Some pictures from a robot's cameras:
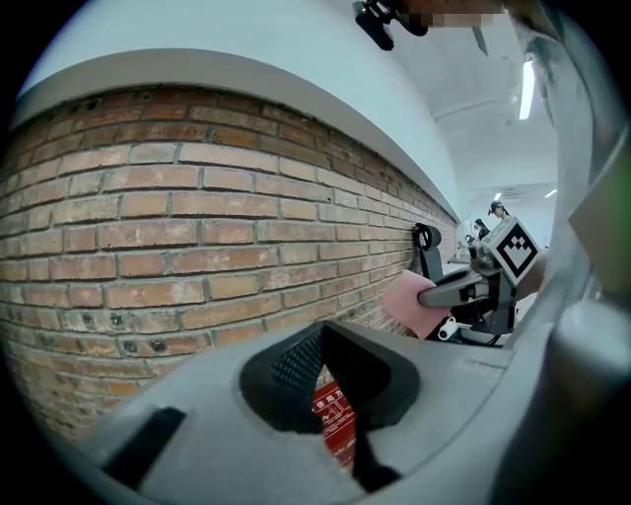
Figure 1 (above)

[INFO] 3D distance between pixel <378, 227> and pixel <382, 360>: 62 cm
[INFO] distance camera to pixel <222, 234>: 29 cm
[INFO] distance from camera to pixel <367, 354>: 7 cm
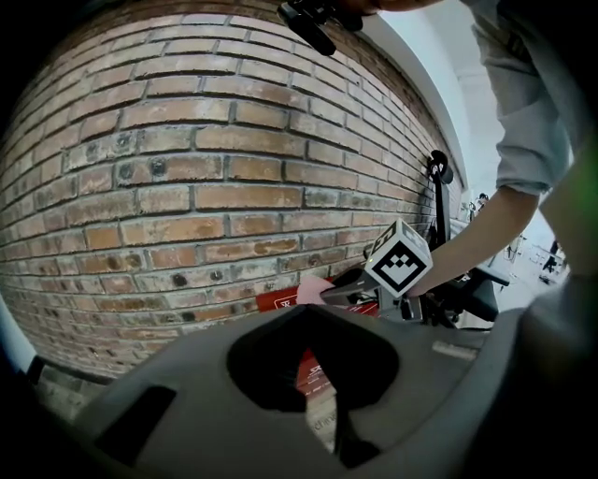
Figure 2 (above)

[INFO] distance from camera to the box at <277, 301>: 33 cm
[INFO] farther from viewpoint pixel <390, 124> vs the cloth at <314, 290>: pixel <390, 124>
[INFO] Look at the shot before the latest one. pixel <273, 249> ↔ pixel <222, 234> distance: 12 cm
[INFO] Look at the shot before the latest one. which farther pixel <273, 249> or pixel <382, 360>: pixel <273, 249>
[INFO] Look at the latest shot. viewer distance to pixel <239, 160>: 25 cm
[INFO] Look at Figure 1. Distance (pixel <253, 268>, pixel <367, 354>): 32 cm
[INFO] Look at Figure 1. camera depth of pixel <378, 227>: 61 cm
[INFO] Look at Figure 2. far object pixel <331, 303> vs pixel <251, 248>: pixel <251, 248>
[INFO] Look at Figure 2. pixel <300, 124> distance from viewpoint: 28 cm
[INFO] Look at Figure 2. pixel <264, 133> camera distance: 25 cm
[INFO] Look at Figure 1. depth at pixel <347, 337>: 8 cm
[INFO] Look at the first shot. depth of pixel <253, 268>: 33 cm
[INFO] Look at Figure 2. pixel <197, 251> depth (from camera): 26 cm
